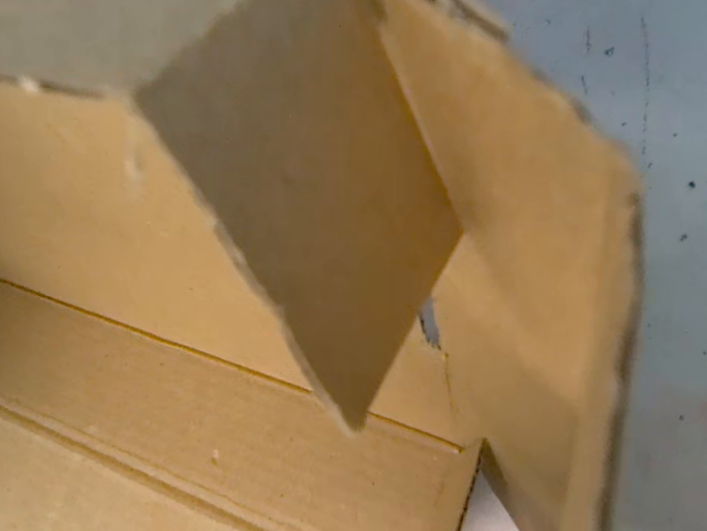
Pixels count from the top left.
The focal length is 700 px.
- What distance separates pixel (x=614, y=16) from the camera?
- Around 21.9 centimeters.
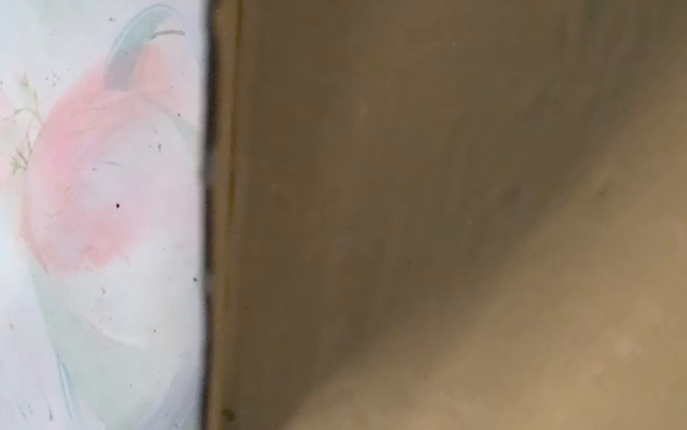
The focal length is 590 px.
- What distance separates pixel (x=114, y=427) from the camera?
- Around 33.2 centimeters.
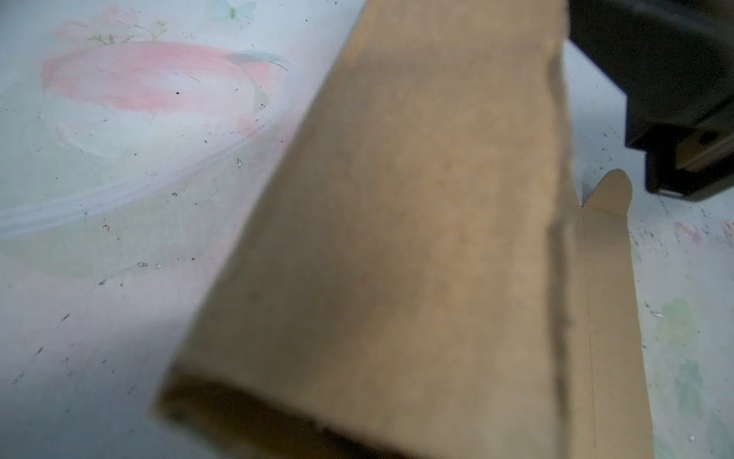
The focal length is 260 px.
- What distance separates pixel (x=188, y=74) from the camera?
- Around 21.7 centimeters.
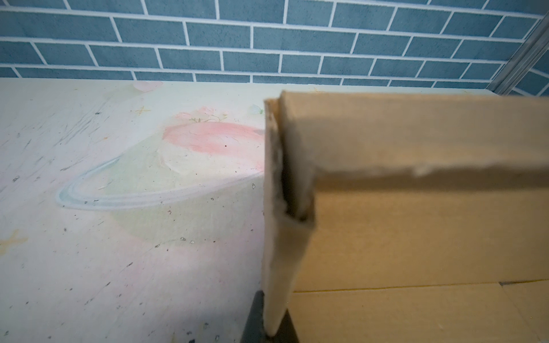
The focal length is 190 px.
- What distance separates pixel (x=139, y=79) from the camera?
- Around 41.8 centimeters.
